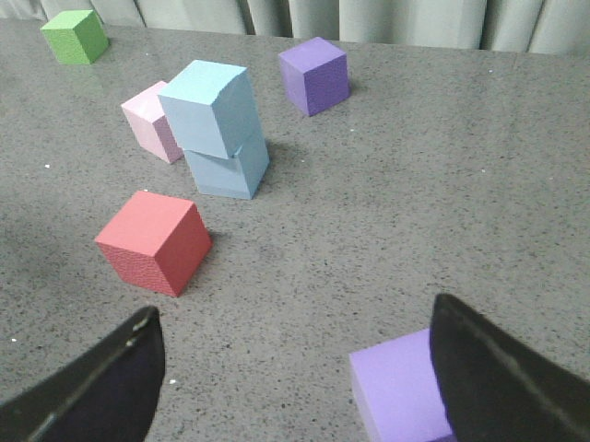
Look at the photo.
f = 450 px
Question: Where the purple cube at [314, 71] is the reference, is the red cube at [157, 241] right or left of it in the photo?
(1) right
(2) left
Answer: 2

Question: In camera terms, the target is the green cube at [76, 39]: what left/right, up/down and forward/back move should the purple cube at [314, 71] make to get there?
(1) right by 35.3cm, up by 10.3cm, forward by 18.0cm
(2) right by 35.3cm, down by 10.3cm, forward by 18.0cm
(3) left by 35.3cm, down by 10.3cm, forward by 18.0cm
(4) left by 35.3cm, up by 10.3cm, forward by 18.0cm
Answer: 4

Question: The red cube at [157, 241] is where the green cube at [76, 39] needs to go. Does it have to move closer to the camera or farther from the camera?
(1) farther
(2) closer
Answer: 2

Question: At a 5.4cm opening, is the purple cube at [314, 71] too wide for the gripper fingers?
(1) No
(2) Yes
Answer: 2

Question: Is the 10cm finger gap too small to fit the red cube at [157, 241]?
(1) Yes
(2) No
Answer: 2

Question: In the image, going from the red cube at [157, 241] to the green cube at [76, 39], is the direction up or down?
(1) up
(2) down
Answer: 1

